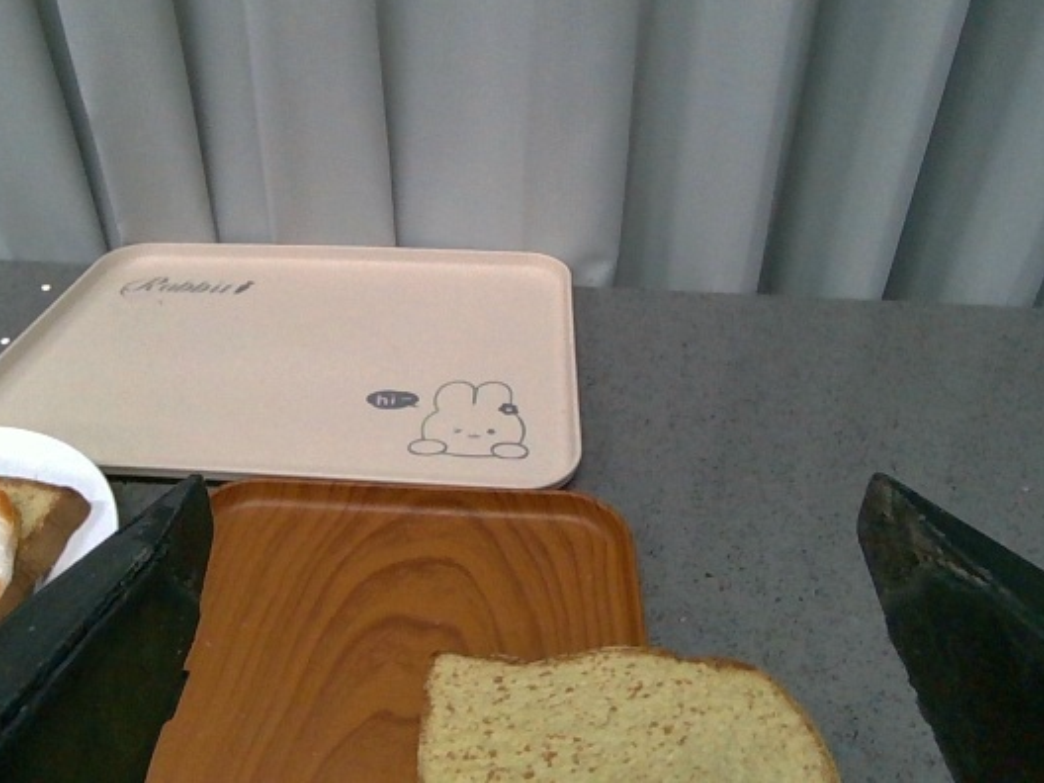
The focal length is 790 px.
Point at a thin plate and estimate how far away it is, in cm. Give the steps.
Location: (224, 362)
Edge pixels: (5, 353), (574, 372)
Apparent size = sqrt((574 - 5)^2 + (372 - 353)^2) = 569 px
Actual size ≈ 38.2 cm
Depth = focal length * actual size / apparent size = 790 * 38.2 / 569 = 53.0 cm
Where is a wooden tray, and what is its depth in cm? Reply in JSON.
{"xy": [343, 584], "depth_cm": 37.2}
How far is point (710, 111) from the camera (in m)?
0.564
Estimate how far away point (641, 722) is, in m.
0.280
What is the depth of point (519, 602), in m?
0.363
